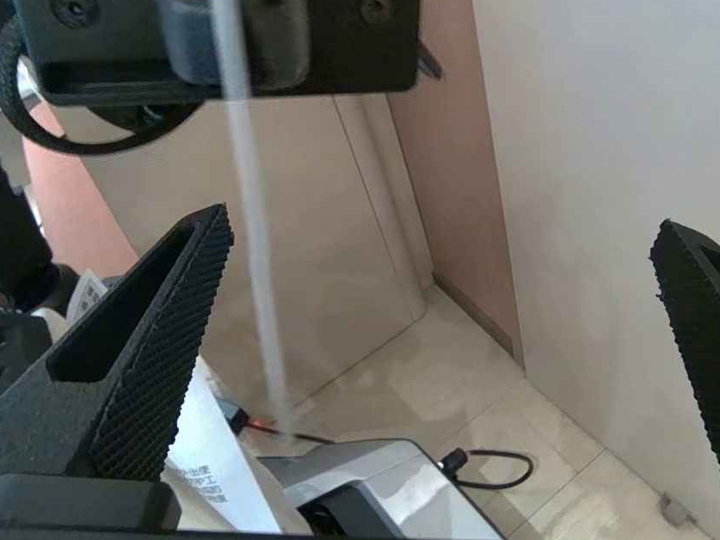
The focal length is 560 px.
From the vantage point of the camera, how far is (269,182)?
776 mm

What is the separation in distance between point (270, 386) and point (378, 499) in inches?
15.21

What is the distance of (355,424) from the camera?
1.05m

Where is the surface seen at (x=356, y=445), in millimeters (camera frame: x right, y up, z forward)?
(-4, -227, 733)

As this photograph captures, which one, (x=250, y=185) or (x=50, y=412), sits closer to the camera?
(x=50, y=412)

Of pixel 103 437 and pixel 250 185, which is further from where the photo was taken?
pixel 250 185

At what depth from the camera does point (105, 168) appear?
648 millimetres

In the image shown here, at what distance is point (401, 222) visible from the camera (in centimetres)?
96.4

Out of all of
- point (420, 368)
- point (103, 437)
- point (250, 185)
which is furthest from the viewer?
point (420, 368)

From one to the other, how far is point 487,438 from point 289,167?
56.3 centimetres

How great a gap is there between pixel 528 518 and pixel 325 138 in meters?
0.65

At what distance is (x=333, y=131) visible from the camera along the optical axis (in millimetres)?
788

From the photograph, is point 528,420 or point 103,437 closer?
point 103,437

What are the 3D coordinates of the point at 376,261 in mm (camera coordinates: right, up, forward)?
(28, 16, 980)

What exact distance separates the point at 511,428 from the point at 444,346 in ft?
0.68

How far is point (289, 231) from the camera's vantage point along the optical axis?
83.8cm

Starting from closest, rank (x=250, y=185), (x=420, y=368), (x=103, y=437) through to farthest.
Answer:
1. (x=103, y=437)
2. (x=250, y=185)
3. (x=420, y=368)

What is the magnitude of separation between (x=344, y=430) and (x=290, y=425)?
4.01 inches

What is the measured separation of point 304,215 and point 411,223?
0.736ft

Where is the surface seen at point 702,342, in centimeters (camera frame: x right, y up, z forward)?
(6.1, -1.3, 9.6)

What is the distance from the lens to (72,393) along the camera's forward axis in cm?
7.5

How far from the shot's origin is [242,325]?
882 millimetres

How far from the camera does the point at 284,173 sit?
30.70 inches
